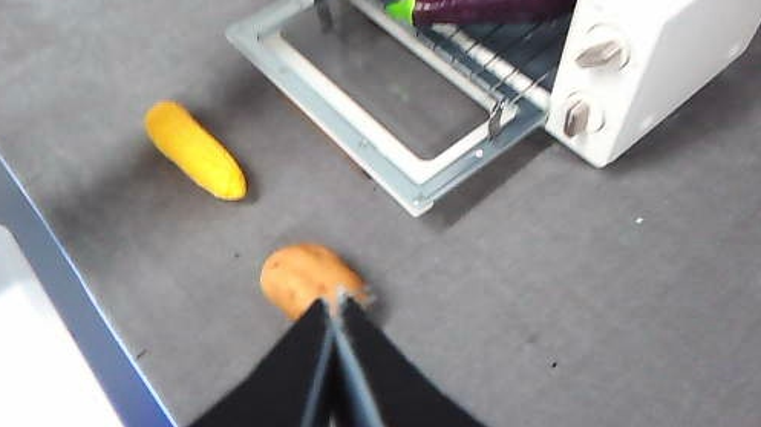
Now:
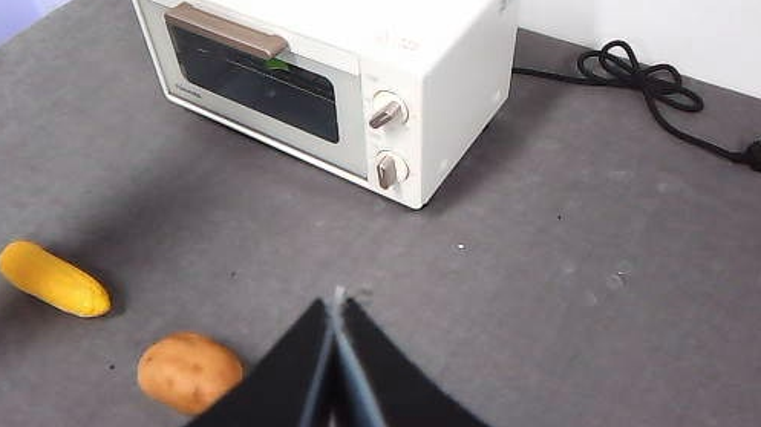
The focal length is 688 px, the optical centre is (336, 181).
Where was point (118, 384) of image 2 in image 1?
[240, 276]
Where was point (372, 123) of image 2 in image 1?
[580, 60]
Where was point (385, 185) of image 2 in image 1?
[569, 133]
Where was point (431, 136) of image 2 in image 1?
[646, 91]
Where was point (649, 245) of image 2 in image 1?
out of view
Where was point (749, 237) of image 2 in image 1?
out of view
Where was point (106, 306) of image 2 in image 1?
[241, 192]
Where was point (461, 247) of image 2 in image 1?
[639, 221]
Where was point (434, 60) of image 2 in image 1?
[685, 3]
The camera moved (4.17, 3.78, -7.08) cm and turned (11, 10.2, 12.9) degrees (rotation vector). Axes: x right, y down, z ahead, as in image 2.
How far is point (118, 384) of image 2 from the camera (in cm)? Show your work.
Same point in image 1: (240, 276)
Lens distortion: small
Without the rotation = (240, 276) rotated by (-11, -10.2, -12.9) degrees = (145, 458)
Shift in y = 458 - 384 = 74 px
Pixels from centre = 458 - 181 = 277 px
Depth = (focal length * move down - pixels from centre * move ahead) / shift = (688 * 3.78 - 277 * (-7.08)) / 74 = (2600.64 - (-1961.16)) / 74 = 4561.8 / 74 = 61.6 cm
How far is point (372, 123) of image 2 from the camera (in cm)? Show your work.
Same point in image 1: (580, 60)
Lens distortion: small
Without the rotation = (580, 60) rotated by (-11, -10.2, -12.9) degrees = (430, 160)
Shift in x = 430 - 372 = 58 px
Pixels from centre = 430 - 336 = 94 px
Depth = (focal length * move right - pixels from centre * move ahead) / shift = (688 * 4.17 - 94 * (-7.08)) / 58 = (2868.96 - (-665.52)) / 58 = 3534.48 / 58 = 60.9 cm
